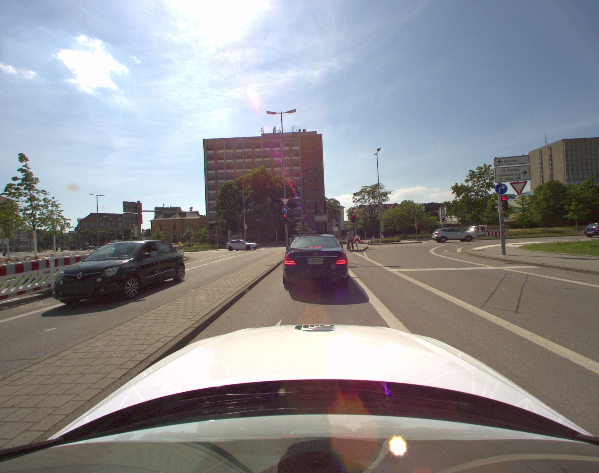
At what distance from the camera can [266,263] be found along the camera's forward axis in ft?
39.3

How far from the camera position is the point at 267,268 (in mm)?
10346

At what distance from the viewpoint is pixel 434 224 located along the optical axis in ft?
173

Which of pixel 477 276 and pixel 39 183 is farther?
pixel 39 183

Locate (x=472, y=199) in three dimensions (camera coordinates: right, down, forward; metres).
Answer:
(37.54, -8.02, 50.61)

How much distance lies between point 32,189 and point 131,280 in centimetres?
1041

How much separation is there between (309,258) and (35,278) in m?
14.3

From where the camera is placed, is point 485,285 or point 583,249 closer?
point 485,285

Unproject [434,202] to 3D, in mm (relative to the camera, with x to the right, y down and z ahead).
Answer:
(43240, -10802, 74977)

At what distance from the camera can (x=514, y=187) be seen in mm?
12148

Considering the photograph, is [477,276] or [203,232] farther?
[203,232]

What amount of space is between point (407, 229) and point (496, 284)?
4927cm

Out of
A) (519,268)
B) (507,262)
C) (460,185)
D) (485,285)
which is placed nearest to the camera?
(485,285)

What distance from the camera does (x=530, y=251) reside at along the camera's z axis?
519 inches

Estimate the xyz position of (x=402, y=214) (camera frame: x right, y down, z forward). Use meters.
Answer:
(20.74, -4.40, 47.54)

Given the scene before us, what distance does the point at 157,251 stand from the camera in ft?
28.0

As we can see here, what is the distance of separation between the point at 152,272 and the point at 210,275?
2.32m

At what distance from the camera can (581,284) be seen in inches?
241

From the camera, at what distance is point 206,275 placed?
9.77 metres

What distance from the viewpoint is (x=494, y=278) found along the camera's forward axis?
24.2 ft

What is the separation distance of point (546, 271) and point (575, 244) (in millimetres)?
9025

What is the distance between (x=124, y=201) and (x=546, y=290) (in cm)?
3236

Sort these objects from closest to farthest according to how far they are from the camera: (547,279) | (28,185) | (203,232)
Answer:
(547,279)
(28,185)
(203,232)
